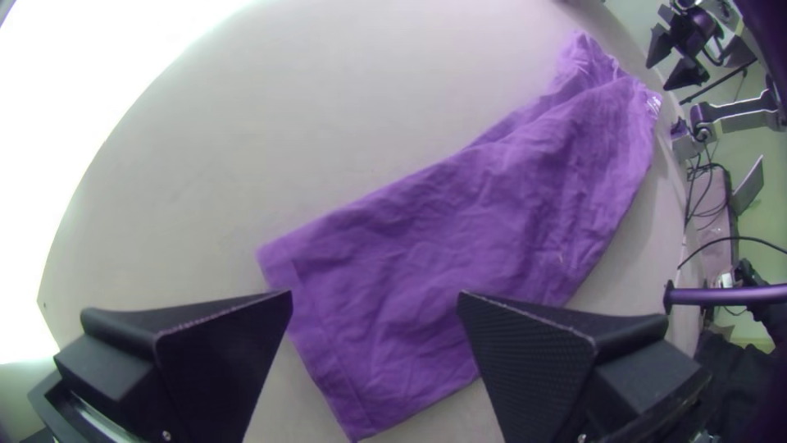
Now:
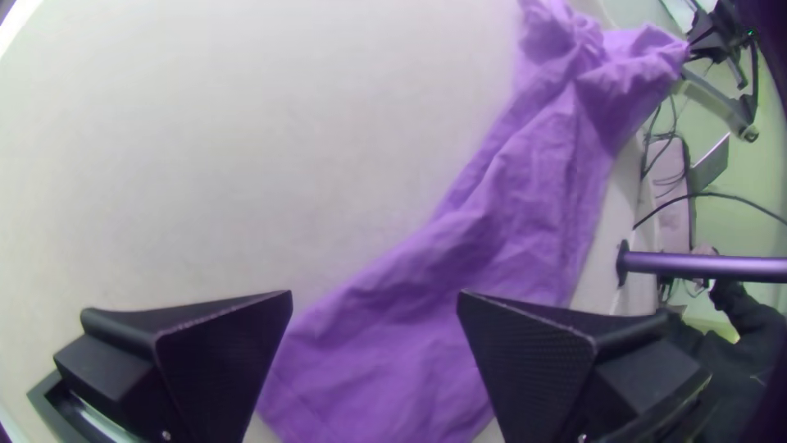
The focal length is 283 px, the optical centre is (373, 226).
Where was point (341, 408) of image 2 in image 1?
hidden
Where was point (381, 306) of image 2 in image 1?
hidden
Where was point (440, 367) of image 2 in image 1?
hidden
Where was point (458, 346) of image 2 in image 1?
hidden
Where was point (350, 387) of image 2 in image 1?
hidden
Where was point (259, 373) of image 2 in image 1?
on the gripper
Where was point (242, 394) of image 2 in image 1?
on the gripper
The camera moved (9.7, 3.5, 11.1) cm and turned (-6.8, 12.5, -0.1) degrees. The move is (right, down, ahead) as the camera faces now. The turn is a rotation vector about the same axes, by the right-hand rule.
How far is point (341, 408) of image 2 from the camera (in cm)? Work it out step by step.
Match in image 1: hidden, so can't triangulate
Depth ≈ 12.0 cm
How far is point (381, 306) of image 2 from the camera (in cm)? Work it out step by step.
Match in image 1: hidden, so can't triangulate
Depth ≈ 12.9 cm
